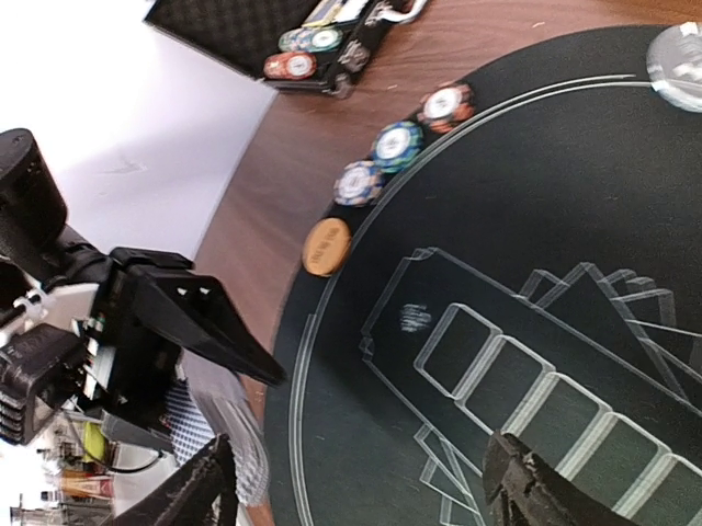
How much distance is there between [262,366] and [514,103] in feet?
0.715

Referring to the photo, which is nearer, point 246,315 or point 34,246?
point 34,246

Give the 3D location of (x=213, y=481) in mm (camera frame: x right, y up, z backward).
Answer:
(-36, -55, -77)

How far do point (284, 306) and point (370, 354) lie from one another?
0.113 m

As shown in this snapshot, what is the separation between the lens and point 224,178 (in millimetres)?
575

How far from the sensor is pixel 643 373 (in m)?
0.124

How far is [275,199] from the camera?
0.404 m

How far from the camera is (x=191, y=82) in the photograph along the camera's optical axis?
0.487 metres

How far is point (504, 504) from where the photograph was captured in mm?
78

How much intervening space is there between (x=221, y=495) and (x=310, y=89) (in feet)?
1.326

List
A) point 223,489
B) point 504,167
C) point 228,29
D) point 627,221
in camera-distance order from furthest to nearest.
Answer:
point 228,29 > point 504,167 > point 627,221 > point 223,489

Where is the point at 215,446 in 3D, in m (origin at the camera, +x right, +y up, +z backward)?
(-0.036, -0.048, -0.083)

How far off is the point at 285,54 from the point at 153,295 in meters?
0.399

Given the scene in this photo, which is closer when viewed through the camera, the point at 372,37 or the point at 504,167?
the point at 504,167

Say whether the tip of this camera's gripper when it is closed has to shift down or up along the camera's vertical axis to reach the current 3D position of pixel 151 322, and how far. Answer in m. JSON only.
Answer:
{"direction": "up", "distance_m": 0.025}

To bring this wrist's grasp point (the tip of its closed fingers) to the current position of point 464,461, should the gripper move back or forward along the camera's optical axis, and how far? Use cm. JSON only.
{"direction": "forward", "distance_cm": 7.9}

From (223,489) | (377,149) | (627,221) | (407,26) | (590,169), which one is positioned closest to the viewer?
(223,489)

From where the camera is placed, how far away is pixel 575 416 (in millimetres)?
141

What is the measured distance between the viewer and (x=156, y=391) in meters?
0.192

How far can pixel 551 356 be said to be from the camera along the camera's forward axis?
0.159 meters

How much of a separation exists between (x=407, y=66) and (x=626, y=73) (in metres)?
0.201

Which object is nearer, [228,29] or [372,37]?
[372,37]

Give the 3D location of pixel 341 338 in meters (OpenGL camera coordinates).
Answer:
(-0.011, -0.056, -0.265)

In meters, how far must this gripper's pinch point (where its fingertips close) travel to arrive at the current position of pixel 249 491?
0.079

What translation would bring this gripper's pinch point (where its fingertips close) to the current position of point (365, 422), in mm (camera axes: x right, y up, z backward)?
(4, -51, -134)

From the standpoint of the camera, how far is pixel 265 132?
49.2cm

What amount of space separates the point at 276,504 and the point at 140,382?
0.163 meters
